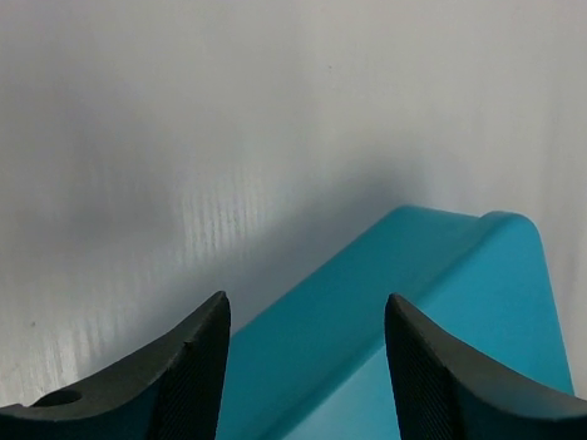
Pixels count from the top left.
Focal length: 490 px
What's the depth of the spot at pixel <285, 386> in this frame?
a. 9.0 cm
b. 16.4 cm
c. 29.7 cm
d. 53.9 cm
b. 16.4 cm
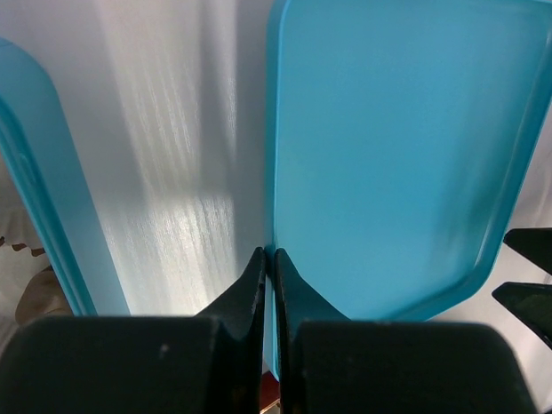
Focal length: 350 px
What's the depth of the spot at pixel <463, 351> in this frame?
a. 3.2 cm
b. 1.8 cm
a. 3.2 cm
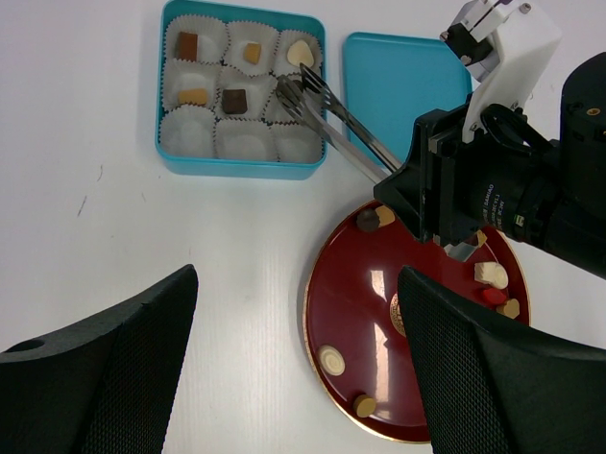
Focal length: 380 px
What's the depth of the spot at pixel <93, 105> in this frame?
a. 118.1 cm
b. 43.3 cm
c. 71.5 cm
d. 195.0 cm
b. 43.3 cm
